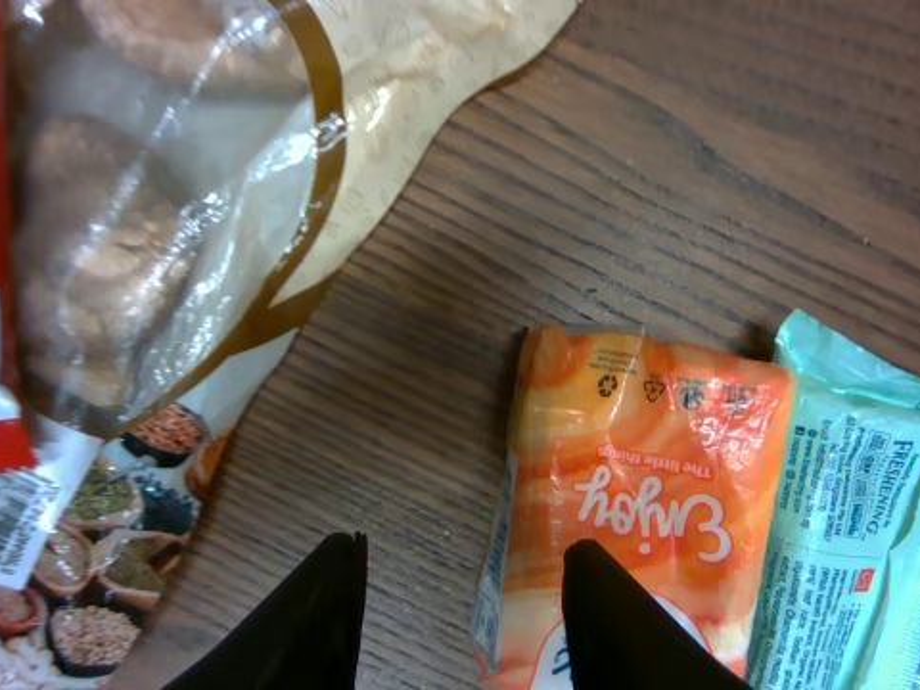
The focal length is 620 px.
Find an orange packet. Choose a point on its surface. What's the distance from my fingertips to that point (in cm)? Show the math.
Where the fingertips would meet: pixel (467, 571), depth ≈ 9.5 cm
Orange packet: pixel (650, 424), depth ≈ 12.0 cm
Ahead = object depth - fingertip depth = 12.0 - 9.5 = 2.5 cm
Right of the fingertips ≈ 3.5 cm
Down from the fingertips ≈ -1.9 cm
Total distance = √(ahead² + right² + down²) = √(2.5² + 3.5² + (-1.9)²) = 4.7 cm
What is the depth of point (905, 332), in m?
0.145
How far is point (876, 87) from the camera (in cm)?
14.4
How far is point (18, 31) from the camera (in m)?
0.125
